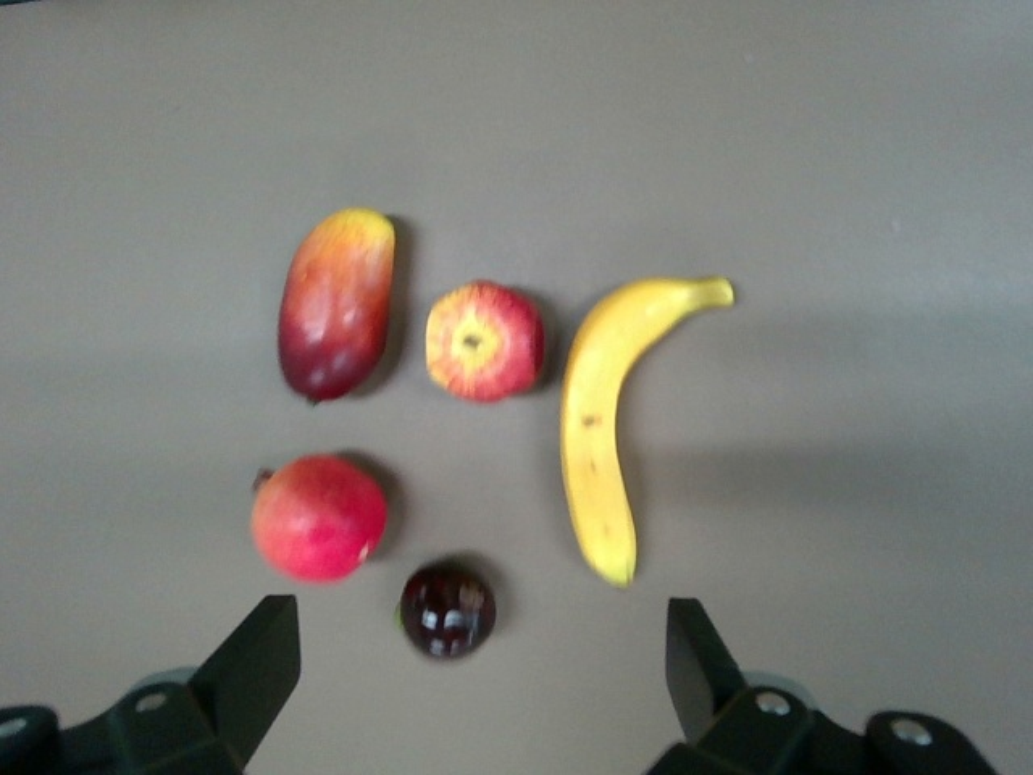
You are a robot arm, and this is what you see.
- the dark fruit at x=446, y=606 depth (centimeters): 37
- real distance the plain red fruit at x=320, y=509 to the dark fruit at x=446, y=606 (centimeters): 9
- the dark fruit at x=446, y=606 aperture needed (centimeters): 6
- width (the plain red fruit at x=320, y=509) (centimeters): 8
